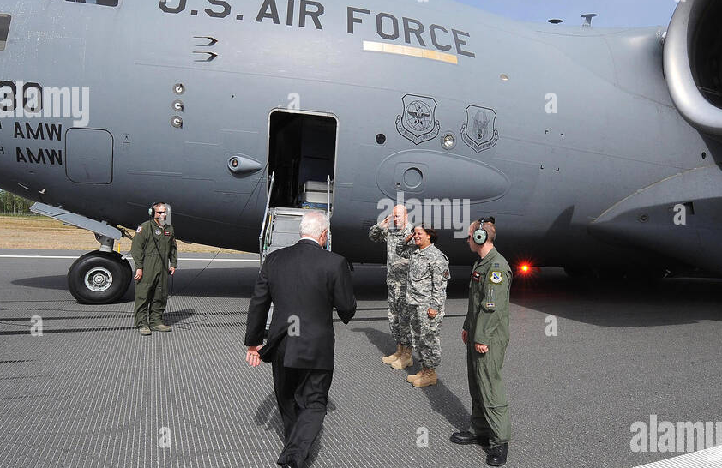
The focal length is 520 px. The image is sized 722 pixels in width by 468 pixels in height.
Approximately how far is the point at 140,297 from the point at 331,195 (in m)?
2.80

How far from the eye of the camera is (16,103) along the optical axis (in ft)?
23.8

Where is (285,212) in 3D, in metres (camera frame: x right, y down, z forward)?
(-1.00, -0.29, 7.45)

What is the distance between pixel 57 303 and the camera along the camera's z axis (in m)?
8.56

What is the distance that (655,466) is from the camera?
3.02 meters

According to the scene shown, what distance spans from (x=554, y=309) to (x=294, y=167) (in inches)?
201

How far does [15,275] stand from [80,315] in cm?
588

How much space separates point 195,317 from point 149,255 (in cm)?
122

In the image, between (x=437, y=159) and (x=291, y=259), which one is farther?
(x=437, y=159)

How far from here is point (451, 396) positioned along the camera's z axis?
4.50 meters

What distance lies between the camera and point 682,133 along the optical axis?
28.1ft

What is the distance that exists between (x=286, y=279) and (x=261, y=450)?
3.91 ft

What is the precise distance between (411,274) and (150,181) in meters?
4.08

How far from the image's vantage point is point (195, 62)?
7.17m

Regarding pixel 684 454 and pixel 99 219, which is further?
pixel 99 219

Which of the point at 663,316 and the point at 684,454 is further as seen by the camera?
the point at 663,316

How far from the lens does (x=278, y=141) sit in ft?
26.6

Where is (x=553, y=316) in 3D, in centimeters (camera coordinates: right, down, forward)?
(310, 133, 805)

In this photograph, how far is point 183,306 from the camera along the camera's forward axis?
873 centimetres

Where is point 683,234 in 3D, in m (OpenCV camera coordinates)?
(5.22, 0.00, 7.90)

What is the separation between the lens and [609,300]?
32.3 ft
